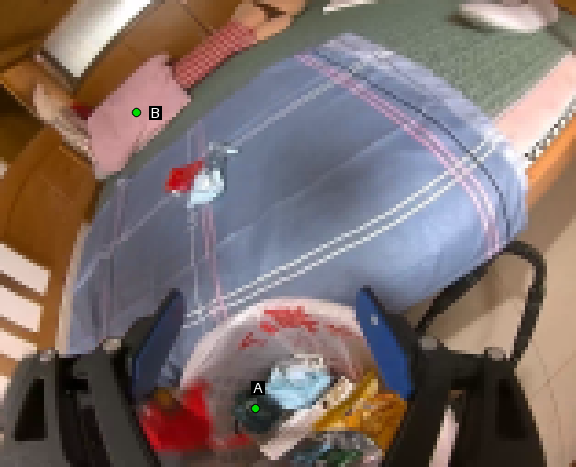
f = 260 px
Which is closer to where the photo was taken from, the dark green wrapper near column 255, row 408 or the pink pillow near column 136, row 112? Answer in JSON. {"answer": "dark green wrapper"}
